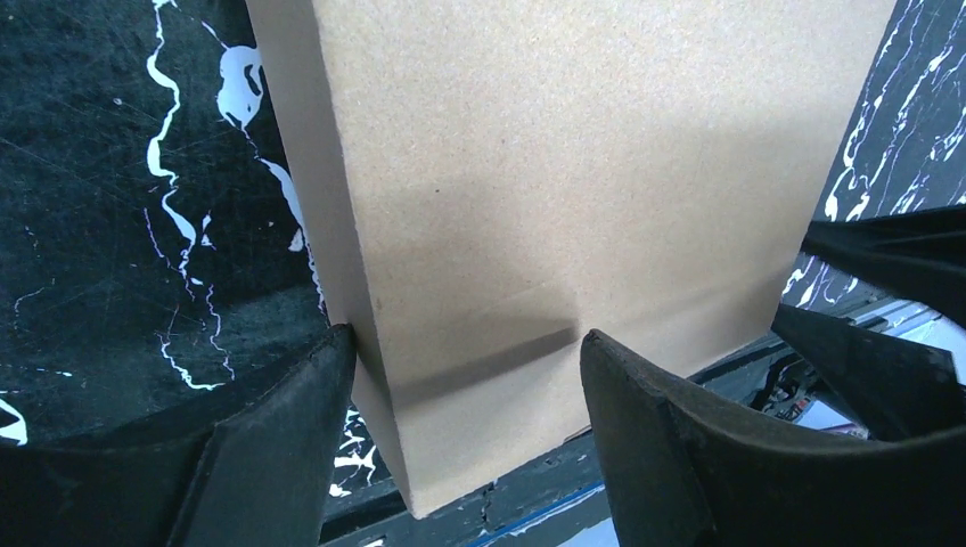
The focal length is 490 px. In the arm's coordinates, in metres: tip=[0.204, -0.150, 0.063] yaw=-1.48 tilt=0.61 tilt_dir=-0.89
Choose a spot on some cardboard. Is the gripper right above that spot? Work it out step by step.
Cardboard: pixel (558, 154)
Spot straight below the gripper: (466, 336)
Error right in the picture ≈ 0.019 m
Error up in the picture ≈ 0.056 m
Picture right, in the arm's axes = (cos(yaw), sin(yaw)) = (cos(-1.48), sin(-1.48)) = (0.091, -0.996)
Picture up, in the arm's axes = (-sin(yaw), cos(yaw)) = (0.996, 0.091)
Move = error right × picture right + error up × picture up = 0.019 × (0.091, -0.996) + 0.056 × (0.996, 0.091) = (0.058, -0.014) m
New position = tip + move = (0.204, -0.150) + (0.058, -0.014) = (0.262, -0.164) m
Length of the move = √(0.058² + (-0.014)²) = 0.060 m
Lined up (within 0.02 m)? 0.060 ≥ 0.02, so no
